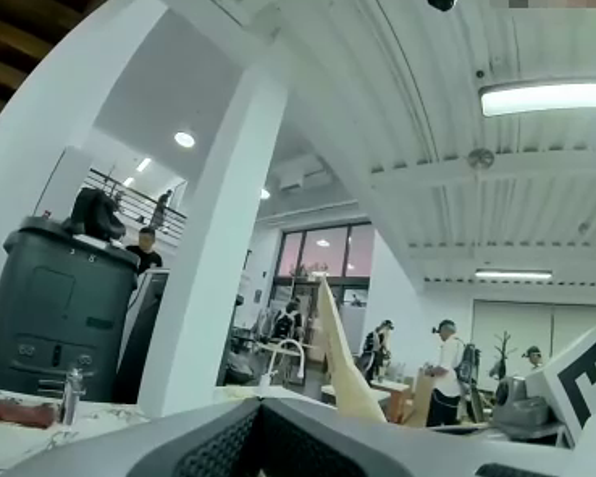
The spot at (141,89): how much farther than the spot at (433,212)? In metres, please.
~1.00 m
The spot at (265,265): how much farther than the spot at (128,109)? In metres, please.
~3.11 m
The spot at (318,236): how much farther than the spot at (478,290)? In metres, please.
~2.61 m
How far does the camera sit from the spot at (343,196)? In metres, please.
~6.85 m
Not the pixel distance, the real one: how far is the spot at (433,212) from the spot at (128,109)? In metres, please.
~6.16 m
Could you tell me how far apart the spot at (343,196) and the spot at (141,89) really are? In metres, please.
~5.46 m
